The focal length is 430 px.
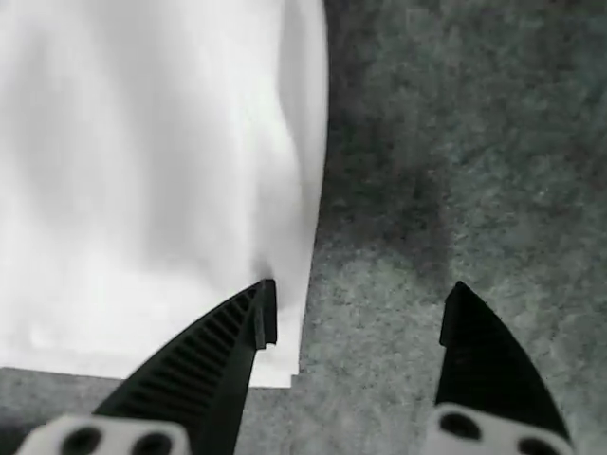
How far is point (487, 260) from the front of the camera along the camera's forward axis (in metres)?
0.121

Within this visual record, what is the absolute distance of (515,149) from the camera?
0.357 feet

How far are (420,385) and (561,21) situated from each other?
4.26 inches

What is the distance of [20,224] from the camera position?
0.125 m

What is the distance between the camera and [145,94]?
10.9 cm

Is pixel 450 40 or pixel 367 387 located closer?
pixel 450 40

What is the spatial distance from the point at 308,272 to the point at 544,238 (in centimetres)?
6.5

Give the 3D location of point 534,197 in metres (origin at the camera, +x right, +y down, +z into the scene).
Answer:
(0.063, -0.007, 0.113)

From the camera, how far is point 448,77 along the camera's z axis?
4.07 inches

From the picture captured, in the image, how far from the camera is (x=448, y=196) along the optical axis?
11.5 centimetres

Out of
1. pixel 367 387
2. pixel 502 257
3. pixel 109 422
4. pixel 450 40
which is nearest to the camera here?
pixel 109 422

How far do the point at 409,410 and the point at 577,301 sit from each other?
62 millimetres

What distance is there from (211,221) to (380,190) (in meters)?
0.048

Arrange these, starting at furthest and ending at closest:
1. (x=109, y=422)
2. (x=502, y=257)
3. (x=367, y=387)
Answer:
1. (x=367, y=387)
2. (x=502, y=257)
3. (x=109, y=422)

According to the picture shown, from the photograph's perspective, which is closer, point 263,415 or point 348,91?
point 348,91

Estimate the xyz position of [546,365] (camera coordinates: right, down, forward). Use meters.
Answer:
(0.078, 0.044, 0.133)

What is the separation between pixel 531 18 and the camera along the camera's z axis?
3.83 inches

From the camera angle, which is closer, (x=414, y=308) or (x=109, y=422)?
(x=109, y=422)

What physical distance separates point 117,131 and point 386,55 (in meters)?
0.071

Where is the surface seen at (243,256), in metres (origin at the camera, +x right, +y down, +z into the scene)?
(-0.015, 0.010, 0.126)

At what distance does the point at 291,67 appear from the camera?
0.104 meters

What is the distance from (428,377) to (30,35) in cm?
14.7

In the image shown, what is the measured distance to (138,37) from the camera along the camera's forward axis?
0.104 metres
